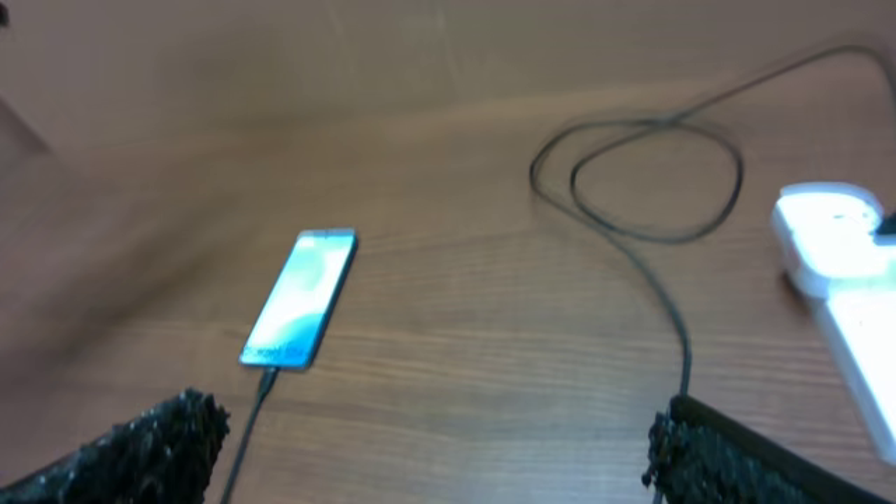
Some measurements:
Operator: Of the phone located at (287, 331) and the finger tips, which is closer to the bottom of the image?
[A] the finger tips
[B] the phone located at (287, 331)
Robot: A
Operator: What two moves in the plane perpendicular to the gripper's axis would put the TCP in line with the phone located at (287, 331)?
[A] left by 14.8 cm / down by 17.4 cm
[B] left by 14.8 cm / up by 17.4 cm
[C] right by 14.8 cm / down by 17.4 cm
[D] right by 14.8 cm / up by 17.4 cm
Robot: A
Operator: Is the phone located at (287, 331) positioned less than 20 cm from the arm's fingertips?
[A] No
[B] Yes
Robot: A
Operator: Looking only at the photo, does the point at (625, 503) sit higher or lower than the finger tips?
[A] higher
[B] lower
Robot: B
